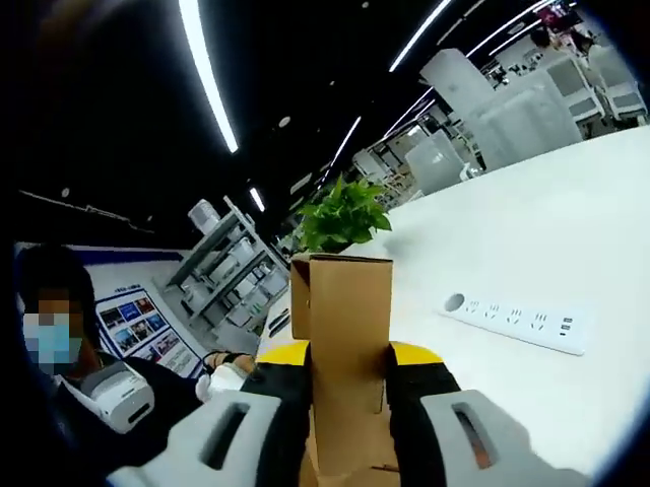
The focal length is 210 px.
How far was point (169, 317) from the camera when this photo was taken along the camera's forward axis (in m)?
1.749

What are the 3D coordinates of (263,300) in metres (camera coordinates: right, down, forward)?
(-0.930, 0.640, 2.391)

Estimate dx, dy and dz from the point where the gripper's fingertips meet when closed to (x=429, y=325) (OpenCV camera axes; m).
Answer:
(0.145, 0.083, 0.214)

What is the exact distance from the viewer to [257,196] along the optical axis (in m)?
4.091

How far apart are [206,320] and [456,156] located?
3.474 metres

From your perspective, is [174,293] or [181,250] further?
[181,250]

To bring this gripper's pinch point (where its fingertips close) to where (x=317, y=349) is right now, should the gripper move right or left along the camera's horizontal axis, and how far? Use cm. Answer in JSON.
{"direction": "left", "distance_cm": 2.3}

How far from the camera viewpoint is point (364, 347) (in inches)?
3.85

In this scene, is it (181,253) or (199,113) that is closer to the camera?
(199,113)

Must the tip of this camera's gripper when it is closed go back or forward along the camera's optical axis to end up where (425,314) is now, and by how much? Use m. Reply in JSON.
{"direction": "forward", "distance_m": 0.247}

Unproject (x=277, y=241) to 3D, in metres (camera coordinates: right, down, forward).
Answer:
(-1.512, -0.129, 4.949)

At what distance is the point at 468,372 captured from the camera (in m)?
0.204

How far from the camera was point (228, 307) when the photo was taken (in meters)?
3.447

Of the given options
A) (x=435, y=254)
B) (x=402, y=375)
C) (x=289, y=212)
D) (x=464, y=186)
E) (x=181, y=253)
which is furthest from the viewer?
(x=289, y=212)

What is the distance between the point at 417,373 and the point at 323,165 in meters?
5.421

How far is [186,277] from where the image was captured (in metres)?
2.517

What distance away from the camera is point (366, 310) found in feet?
0.320

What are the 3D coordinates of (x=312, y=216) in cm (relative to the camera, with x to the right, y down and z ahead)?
(-9.5, -10.1, 69.4)

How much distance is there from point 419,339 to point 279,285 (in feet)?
7.558

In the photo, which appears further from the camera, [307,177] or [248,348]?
[307,177]

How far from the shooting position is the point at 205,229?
223.5cm

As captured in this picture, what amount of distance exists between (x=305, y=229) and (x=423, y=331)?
0.518 metres

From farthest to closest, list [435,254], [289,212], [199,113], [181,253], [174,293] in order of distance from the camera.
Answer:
[289,212], [181,253], [174,293], [199,113], [435,254]

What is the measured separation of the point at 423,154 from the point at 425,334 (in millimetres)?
1546

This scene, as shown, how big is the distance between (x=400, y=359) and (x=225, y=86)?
2532mm

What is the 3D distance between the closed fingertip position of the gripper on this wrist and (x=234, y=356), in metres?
0.343

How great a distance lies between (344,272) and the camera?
0.313ft
